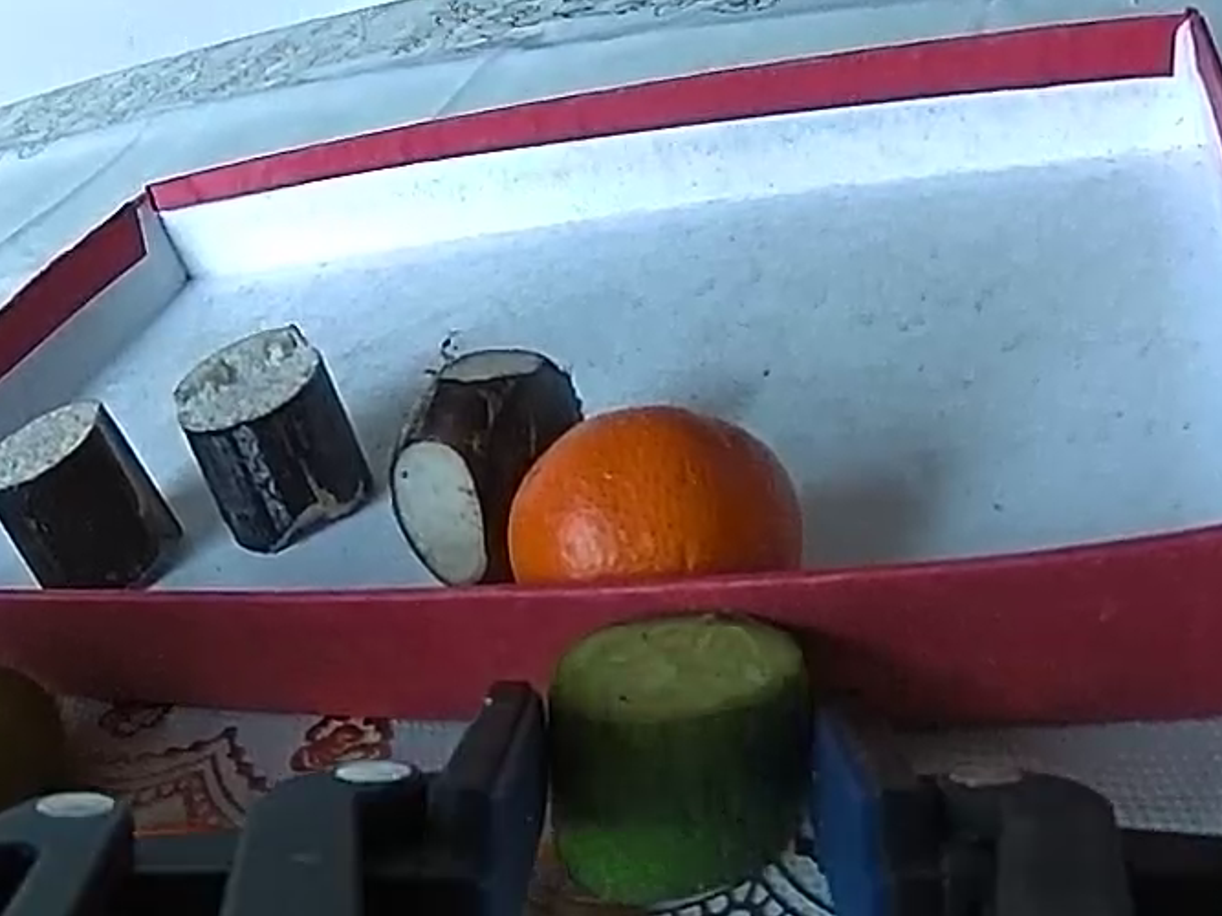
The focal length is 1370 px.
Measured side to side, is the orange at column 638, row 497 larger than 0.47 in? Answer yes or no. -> yes
